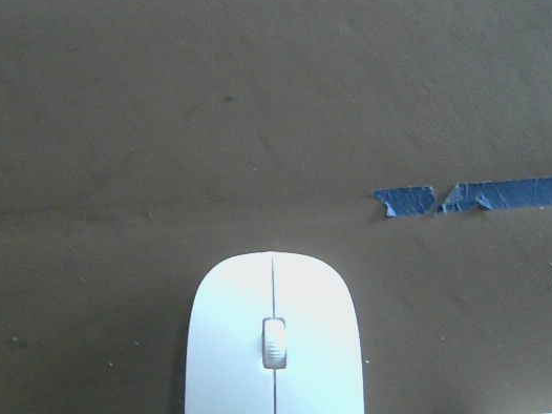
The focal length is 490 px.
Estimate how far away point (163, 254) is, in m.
0.18
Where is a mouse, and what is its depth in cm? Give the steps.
Position in the image: (274, 335)
Edge pixels: (188, 332), (358, 332)
Size in the image = 358 - 188 = 170 px
Real size ≈ 5.5 cm
Distance = focal length * real size / size in the image = 490 * 5.5 / 170 = 15.9 cm
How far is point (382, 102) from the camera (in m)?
0.18
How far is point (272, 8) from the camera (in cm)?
17.9
